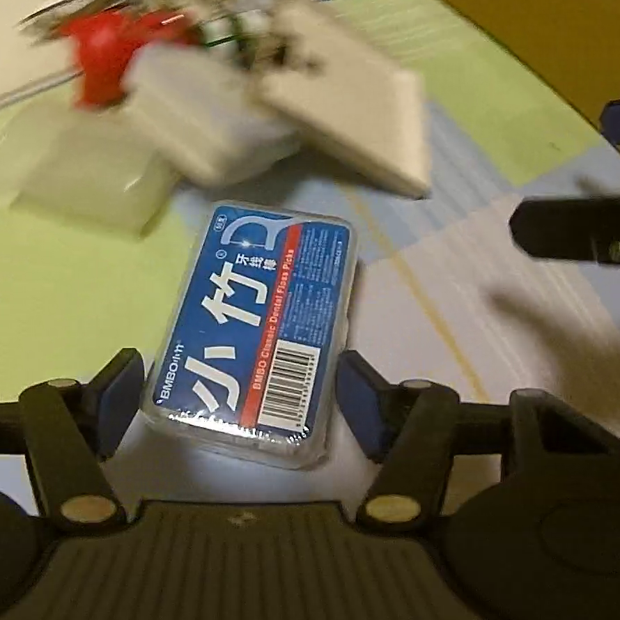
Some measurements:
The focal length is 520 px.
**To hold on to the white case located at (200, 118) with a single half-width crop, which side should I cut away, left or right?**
right

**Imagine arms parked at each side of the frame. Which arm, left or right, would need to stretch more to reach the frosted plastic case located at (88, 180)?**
right

